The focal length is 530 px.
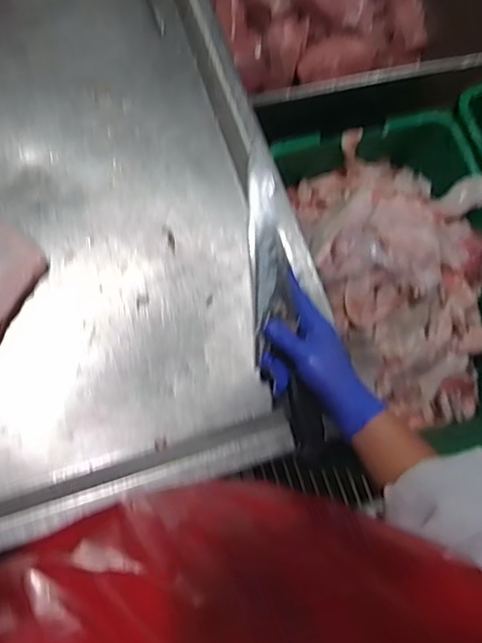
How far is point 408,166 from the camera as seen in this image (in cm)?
102.5

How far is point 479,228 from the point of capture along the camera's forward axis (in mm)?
934

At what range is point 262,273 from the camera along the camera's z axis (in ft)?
1.996

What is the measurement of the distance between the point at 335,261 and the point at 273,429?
300 mm

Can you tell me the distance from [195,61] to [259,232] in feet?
1.006

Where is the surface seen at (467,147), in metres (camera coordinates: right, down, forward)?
(0.369, -0.296, 0.920)

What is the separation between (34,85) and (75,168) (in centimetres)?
14.2

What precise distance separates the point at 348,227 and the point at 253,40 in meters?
0.803

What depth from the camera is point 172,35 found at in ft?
2.388

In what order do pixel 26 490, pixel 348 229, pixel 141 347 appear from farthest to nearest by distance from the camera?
pixel 348 229 > pixel 141 347 > pixel 26 490

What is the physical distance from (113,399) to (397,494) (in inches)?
12.65

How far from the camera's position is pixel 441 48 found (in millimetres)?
1384

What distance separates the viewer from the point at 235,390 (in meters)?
0.666

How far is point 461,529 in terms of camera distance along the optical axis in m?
0.487

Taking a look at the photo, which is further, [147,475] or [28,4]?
[28,4]

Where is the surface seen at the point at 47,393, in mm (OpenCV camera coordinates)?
(-235, 85, 623)

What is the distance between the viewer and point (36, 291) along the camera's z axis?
634 millimetres

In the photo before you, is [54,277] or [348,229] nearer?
[54,277]

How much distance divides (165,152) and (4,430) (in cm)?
41.3

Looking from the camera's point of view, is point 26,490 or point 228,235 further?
point 228,235

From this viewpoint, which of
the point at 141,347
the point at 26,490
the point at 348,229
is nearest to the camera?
the point at 26,490

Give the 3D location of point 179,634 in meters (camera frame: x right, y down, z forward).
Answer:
(-0.032, 0.146, 0.268)

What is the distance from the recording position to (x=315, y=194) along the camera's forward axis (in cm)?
95.8
